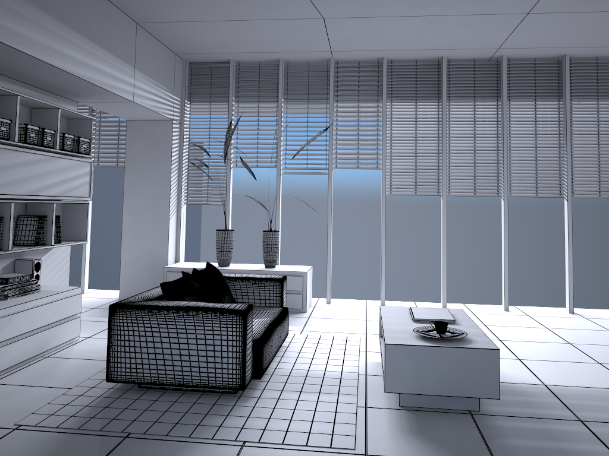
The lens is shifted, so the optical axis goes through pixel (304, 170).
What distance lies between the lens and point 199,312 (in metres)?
3.21

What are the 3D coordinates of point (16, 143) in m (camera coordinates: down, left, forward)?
(-0.21, 2.25, 4.09)

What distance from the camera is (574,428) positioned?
2861mm

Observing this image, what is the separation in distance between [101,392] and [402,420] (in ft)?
6.03

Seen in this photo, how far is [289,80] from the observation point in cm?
675

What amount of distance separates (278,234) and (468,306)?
2.49 metres

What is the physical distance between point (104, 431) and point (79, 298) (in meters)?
1.98

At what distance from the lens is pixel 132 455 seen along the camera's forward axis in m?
2.47

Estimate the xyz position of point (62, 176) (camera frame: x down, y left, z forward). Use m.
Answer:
(0.06, 2.16, 4.68)

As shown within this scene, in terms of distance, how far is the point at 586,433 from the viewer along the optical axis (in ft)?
9.19

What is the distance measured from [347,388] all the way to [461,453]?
1002mm

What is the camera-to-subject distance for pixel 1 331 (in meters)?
3.52

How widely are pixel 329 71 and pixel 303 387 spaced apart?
13.9ft

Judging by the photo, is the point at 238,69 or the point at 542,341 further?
the point at 238,69

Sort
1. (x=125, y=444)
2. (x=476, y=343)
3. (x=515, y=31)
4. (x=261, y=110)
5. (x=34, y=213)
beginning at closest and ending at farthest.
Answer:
1. (x=125, y=444)
2. (x=476, y=343)
3. (x=34, y=213)
4. (x=515, y=31)
5. (x=261, y=110)

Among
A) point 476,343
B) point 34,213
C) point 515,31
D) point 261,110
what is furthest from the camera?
point 261,110

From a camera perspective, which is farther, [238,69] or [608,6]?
[238,69]

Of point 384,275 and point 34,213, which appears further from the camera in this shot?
point 384,275

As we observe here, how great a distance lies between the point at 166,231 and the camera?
6.41 m

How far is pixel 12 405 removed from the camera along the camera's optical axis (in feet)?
9.95

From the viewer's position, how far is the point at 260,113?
787 centimetres

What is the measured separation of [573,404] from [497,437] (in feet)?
2.63

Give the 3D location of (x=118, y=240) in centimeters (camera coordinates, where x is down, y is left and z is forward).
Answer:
(197, 518, 1456)
